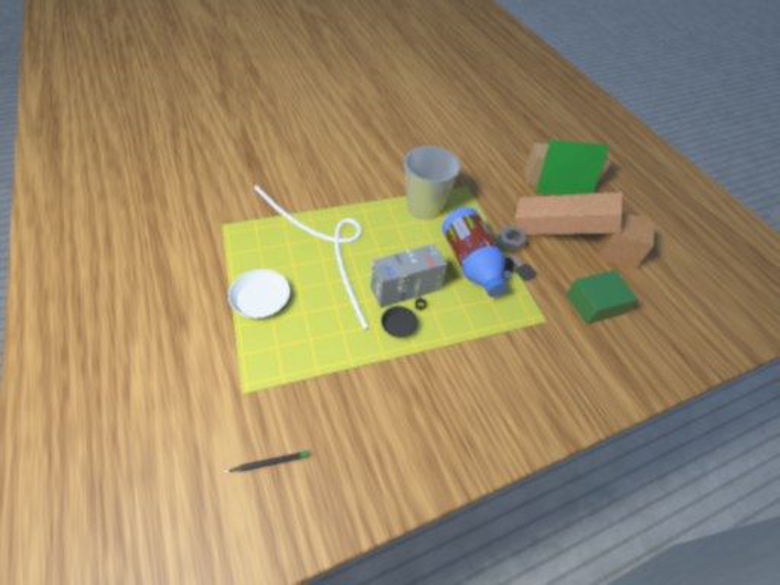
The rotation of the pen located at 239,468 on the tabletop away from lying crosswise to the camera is 13°.
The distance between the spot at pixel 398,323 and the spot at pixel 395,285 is 2 inches.
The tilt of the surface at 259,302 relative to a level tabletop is 0°.
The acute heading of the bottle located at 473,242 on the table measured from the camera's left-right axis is 73°.
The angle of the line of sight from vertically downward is 37°.
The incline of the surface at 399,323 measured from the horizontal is 1°.
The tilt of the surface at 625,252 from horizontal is 90°.
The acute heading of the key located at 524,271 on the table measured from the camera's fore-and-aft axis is 34°.
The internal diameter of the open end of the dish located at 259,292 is 3 inches.
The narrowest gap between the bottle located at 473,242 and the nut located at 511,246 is 1 inch.
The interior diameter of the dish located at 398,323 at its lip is 2 inches.
